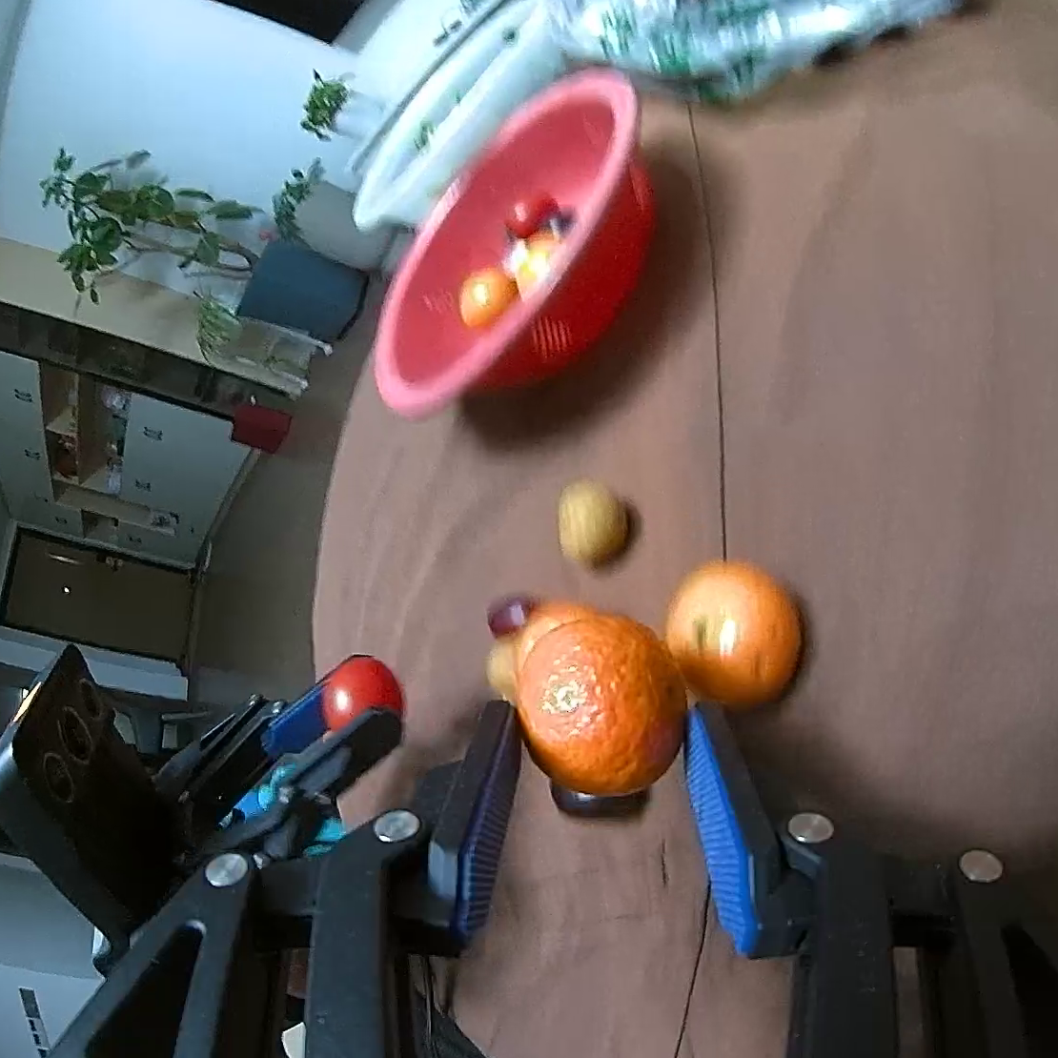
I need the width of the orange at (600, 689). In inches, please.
I'd put it at 1.3 in.

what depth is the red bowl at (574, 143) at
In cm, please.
Depth: 25.3 cm.

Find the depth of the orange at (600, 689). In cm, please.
Estimated at 11.1 cm.

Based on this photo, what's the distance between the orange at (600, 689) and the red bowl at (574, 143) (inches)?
11.4 in or so.

